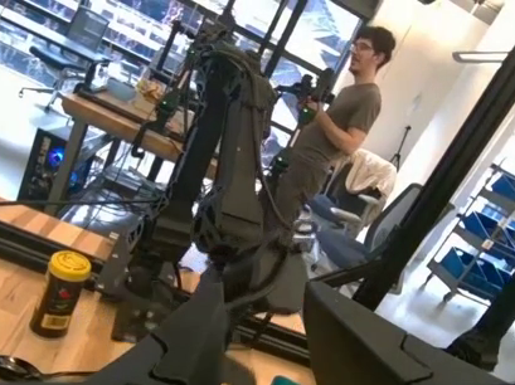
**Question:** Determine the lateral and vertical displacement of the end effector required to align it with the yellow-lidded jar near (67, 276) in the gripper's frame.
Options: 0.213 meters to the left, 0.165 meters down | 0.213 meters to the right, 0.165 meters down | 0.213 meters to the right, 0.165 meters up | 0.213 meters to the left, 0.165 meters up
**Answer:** 0.213 meters to the left, 0.165 meters down

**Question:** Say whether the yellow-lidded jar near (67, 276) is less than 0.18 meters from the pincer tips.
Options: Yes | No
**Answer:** No

